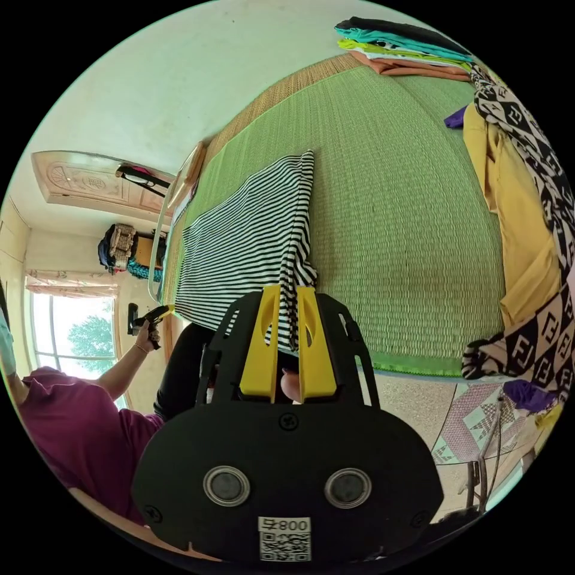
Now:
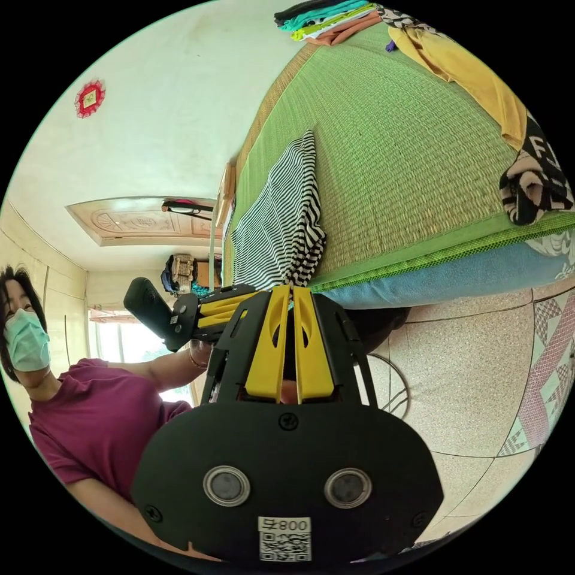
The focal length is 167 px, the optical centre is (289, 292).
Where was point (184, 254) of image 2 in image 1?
[127, 225]
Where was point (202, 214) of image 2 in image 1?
[156, 188]
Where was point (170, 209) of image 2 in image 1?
[124, 176]
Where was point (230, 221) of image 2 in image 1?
[185, 209]
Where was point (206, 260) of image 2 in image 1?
[149, 237]
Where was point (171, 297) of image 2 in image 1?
[105, 272]
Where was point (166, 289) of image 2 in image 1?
[102, 262]
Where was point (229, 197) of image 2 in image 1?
[190, 182]
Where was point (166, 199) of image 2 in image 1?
[123, 164]
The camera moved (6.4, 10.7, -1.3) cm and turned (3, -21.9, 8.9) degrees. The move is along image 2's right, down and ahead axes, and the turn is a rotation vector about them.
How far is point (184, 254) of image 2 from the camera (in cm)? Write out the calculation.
Same point in image 1: (127, 225)
Lens distortion: too large to triangulate
Depth by eye ≈ 251.1 cm
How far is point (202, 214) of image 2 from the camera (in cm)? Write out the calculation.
Same point in image 1: (156, 188)
Lens distortion: too large to triangulate
Depth by eye ≈ 153.8 cm
